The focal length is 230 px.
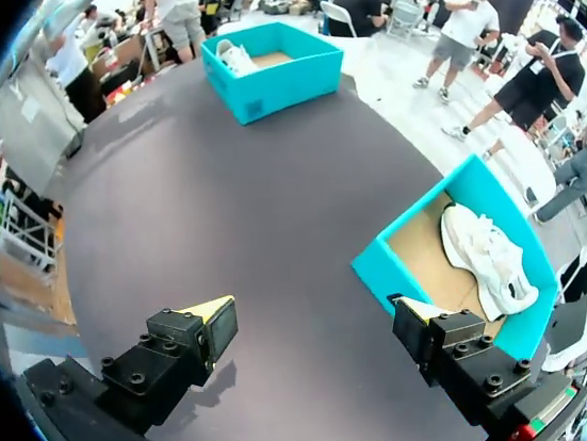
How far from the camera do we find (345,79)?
1.28 meters

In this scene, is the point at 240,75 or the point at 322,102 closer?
the point at 240,75

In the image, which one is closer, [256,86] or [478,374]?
[478,374]

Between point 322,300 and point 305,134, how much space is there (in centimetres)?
36.5

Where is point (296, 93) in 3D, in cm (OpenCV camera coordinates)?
(0.1, -32.6, 51.0)

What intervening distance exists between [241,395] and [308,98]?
2.266 feet

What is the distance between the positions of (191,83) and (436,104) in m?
2.33

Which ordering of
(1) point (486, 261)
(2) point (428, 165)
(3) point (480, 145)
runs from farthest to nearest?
(3) point (480, 145) → (2) point (428, 165) → (1) point (486, 261)

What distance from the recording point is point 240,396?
28.5 cm

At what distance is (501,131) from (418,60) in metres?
1.57

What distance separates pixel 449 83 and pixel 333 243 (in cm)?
265.0

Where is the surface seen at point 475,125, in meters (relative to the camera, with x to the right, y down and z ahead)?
(1.666, -0.904, 1.431)

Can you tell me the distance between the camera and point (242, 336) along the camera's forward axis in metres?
0.33

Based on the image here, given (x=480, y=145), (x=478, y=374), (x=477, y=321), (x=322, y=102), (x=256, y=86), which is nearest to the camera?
(x=478, y=374)

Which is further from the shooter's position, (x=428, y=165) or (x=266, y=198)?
(x=428, y=165)

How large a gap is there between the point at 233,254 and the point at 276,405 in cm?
27.8

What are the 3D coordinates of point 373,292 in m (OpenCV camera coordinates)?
(0.133, 0.123, 0.349)

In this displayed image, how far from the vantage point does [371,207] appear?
0.42m

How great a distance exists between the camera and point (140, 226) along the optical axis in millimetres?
410

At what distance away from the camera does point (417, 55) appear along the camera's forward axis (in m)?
2.35

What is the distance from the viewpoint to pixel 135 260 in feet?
1.25

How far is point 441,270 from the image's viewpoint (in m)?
0.36

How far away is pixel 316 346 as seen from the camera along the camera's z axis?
32.2 cm
